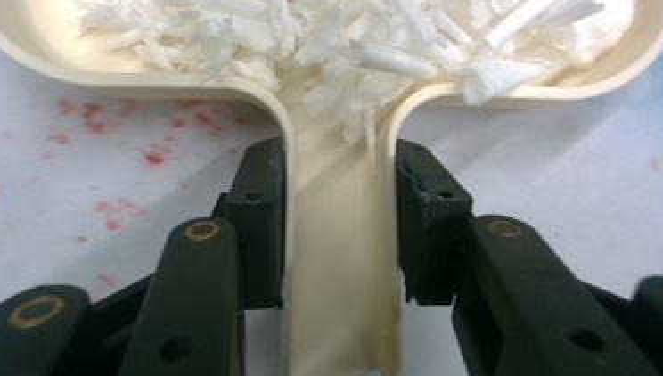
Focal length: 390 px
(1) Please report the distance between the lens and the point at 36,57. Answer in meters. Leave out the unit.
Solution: 0.08
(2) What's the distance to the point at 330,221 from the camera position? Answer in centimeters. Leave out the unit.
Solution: 9
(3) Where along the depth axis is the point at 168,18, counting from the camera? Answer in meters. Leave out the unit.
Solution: 0.08
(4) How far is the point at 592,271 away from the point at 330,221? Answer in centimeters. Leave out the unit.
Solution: 9
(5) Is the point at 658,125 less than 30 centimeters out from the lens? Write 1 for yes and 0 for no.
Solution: 1
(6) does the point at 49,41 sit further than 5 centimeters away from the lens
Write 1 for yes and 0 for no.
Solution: 1
